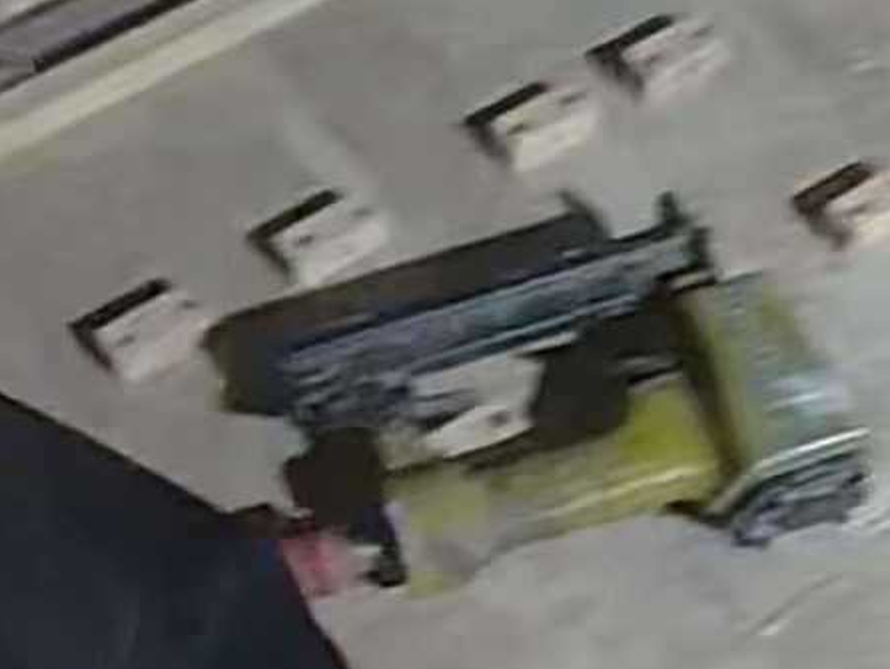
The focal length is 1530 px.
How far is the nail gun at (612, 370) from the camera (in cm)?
64.7
